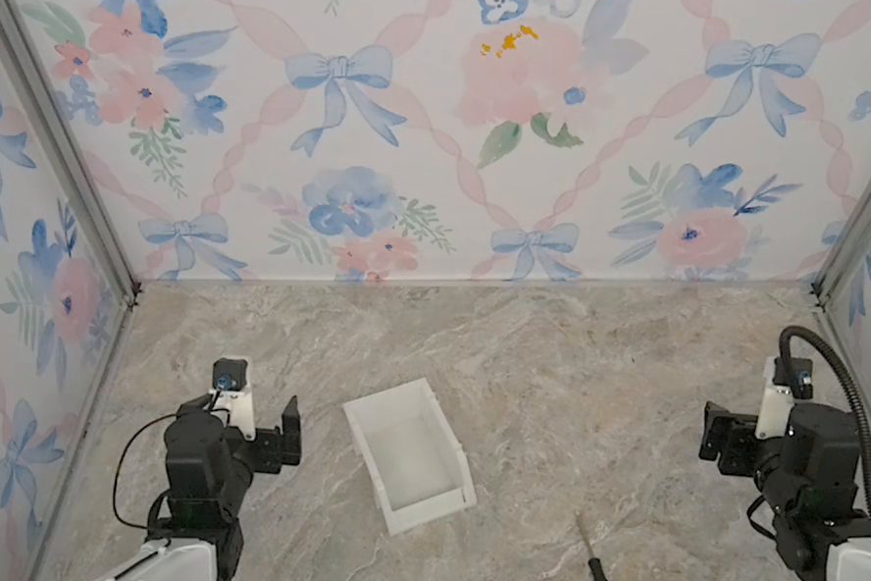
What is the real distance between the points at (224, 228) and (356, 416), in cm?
42.3
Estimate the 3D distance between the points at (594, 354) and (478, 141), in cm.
36.8
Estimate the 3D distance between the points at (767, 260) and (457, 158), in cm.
55.7
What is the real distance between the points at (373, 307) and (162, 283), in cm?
37.1
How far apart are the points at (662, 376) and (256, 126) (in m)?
0.699
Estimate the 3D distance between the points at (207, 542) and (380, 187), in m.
0.642
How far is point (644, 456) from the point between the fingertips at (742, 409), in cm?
16.7
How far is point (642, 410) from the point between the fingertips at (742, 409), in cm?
18.8
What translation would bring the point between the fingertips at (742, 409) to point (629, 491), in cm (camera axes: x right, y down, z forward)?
-11.5, 11.6, 9.4
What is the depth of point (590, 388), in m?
1.100
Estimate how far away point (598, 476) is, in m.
1.003
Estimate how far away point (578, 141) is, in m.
1.055
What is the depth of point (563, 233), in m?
1.187
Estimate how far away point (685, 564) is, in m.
0.926
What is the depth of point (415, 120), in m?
1.029
